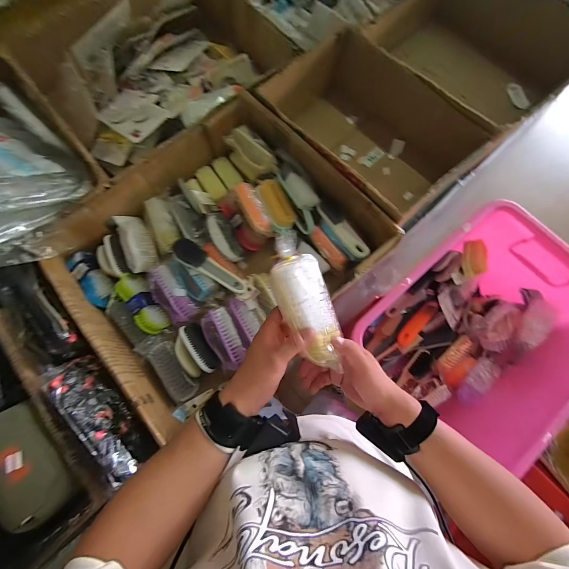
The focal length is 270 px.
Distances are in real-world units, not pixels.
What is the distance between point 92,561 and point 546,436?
752mm

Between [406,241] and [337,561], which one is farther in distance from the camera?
[406,241]

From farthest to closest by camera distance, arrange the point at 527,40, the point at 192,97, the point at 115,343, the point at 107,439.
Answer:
1. the point at 527,40
2. the point at 192,97
3. the point at 115,343
4. the point at 107,439

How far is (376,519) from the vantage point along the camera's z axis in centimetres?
23.6

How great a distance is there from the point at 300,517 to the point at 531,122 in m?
1.111

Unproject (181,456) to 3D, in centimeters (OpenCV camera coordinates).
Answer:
(-11.5, 19.3, 30.4)

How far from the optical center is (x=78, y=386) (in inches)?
18.79

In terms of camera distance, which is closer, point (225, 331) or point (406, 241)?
point (225, 331)

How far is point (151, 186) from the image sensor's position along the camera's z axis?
643 millimetres

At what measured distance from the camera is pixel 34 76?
696mm

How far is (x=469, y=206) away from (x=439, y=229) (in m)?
0.126

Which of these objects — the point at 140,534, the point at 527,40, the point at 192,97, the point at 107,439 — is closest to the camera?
the point at 140,534

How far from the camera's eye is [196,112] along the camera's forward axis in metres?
0.676

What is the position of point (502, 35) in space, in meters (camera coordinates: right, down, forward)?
(0.669, -0.764, 0.835)

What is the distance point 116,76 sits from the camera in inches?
27.28

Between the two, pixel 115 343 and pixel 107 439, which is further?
pixel 115 343

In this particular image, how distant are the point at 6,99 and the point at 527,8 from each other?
1347 millimetres

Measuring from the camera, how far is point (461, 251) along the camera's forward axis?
0.764 m

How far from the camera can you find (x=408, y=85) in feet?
2.149

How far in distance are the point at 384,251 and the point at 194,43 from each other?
801 mm

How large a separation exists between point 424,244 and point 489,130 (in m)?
0.581

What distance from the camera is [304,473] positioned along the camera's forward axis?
29.1cm

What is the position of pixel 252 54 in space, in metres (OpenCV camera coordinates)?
(-0.091, -0.656, 0.776)
